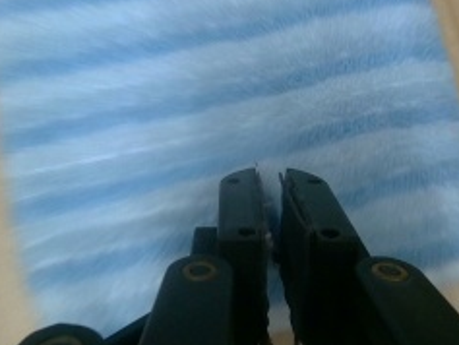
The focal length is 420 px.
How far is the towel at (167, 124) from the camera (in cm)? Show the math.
Real size ≈ 15.7 cm
Edges: (2, 149), (454, 83)
Apparent size = √((454 - 2)² + (149 - 83)²) = 457 px
Depth = focal length × real size / apparent size = 420 × 15.7 / 457 = 14.4 cm
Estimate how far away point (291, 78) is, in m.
0.146
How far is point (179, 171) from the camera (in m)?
0.139
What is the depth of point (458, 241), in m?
0.147
